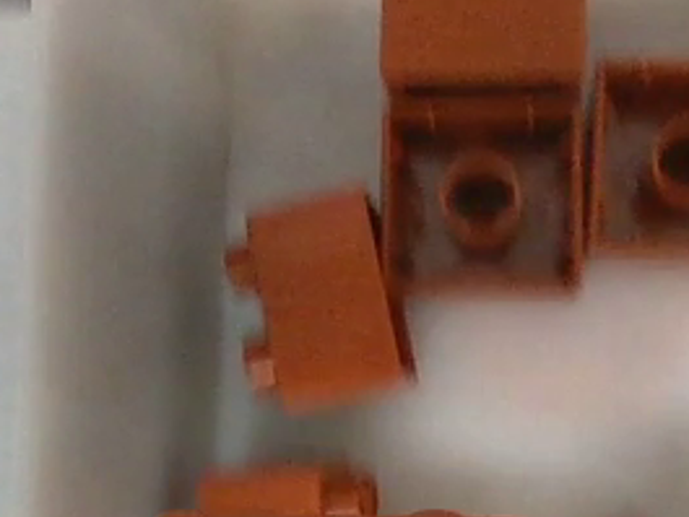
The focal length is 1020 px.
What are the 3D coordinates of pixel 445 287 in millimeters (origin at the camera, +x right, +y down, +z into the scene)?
(16, 5, 164)

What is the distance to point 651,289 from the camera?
0.179 m

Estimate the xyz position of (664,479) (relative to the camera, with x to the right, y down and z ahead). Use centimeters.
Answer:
(5.5, 3.8, 17.5)

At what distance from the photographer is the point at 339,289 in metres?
0.156

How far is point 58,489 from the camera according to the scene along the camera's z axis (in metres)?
0.122

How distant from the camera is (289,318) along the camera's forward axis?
0.157 meters

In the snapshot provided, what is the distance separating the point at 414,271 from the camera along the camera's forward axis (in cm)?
16.7

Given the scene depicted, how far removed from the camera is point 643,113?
0.535 feet

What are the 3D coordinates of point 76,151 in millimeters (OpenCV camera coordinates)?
(-34, -14, 128)

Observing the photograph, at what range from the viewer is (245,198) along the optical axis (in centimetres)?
18.9

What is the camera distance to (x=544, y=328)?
181 millimetres

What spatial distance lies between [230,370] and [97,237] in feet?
0.187

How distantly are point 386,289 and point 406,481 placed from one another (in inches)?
1.69

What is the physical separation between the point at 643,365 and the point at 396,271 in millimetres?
49

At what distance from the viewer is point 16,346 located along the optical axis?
4.62 inches

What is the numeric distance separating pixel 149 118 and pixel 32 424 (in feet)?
0.174

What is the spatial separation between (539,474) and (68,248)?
3.74 inches

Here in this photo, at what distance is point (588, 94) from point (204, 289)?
73 mm
